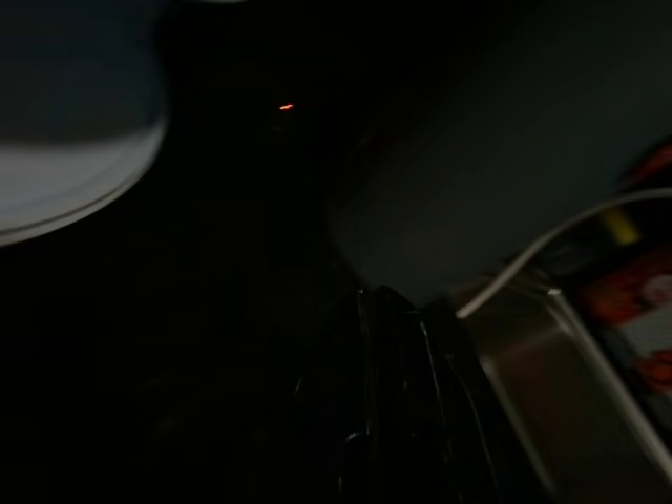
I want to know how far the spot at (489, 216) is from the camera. 8.3 inches
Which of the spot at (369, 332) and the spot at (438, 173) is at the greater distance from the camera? the spot at (438, 173)
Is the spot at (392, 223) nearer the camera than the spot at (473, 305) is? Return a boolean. true
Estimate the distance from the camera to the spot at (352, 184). 10.3 inches
